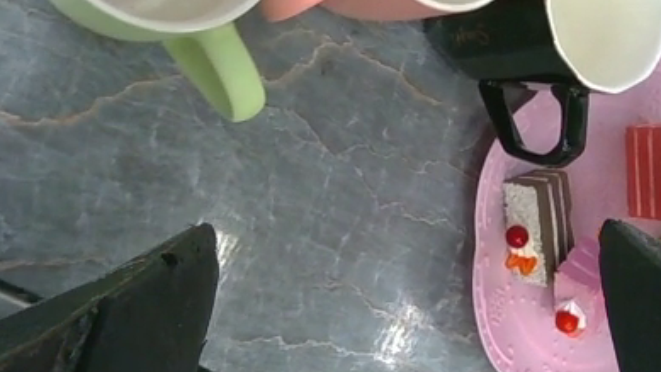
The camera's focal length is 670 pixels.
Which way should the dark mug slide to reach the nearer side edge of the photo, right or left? right
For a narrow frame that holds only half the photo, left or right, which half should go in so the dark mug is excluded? left
